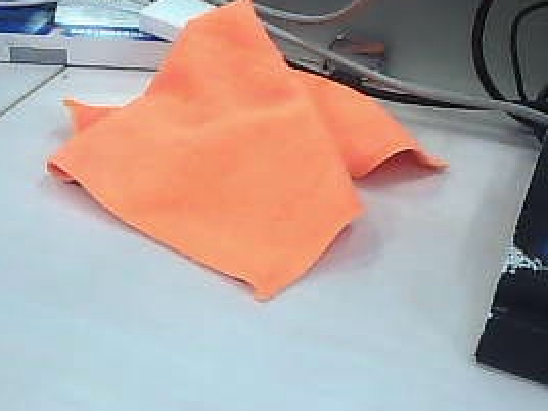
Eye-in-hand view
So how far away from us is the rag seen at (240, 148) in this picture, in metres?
approximately 0.530 m

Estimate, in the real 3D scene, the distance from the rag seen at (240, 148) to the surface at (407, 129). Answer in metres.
approximately 0.148 m

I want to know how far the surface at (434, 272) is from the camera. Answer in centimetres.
approximately 50.1 cm

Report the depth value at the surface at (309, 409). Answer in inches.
approximately 15.9 in

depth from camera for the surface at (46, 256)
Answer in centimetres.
approximately 47.1 cm

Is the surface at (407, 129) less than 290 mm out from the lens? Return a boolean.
false

